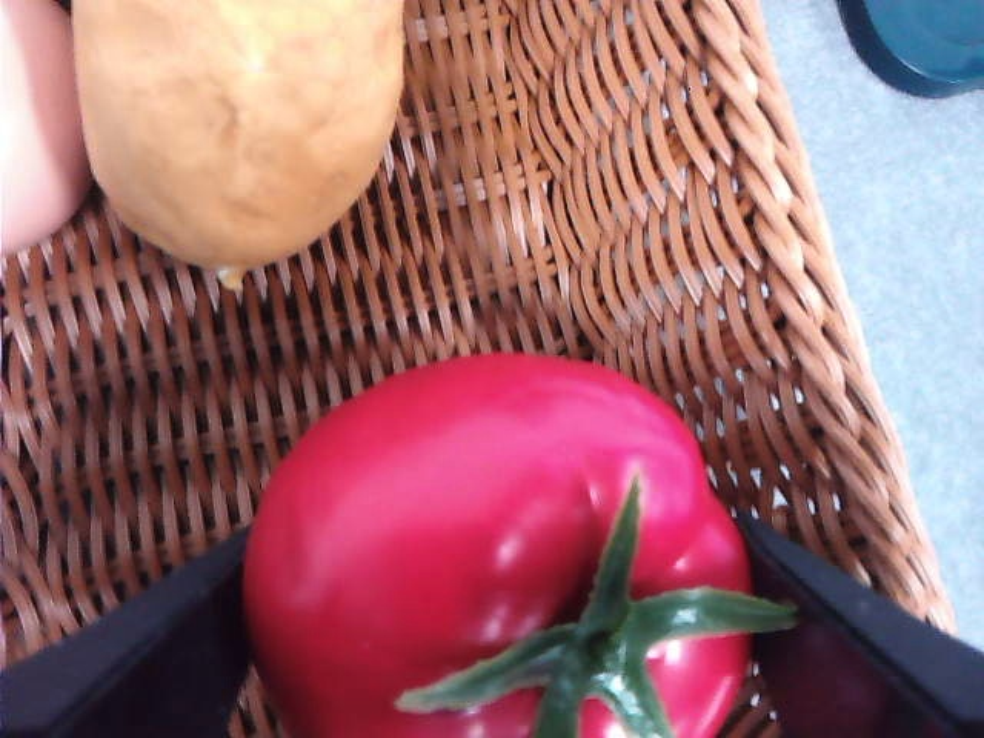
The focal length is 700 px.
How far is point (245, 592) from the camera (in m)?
0.098
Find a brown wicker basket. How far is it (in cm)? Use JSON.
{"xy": [614, 202], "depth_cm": 15.6}
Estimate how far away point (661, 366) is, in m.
0.153
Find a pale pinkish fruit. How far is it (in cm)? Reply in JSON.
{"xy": [29, 123], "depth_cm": 13.1}
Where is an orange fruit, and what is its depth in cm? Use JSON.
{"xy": [231, 108], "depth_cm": 11.2}
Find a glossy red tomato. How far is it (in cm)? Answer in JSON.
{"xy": [463, 508], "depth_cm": 8.5}
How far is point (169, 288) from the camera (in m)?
0.164
